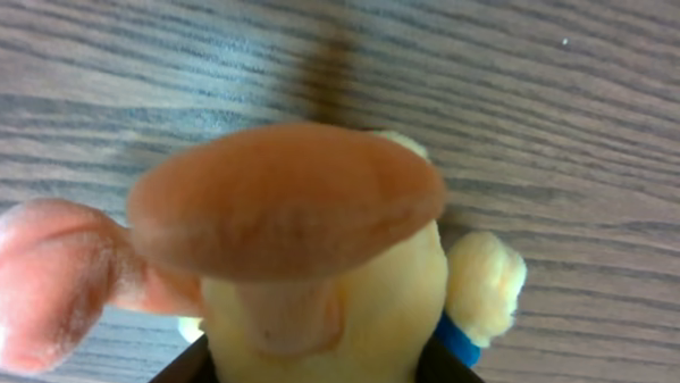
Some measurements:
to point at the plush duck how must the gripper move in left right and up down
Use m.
The offset is 0.006 meters to the left and 0.038 meters up.
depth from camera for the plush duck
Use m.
It's roughly 0.064 meters from the lens.
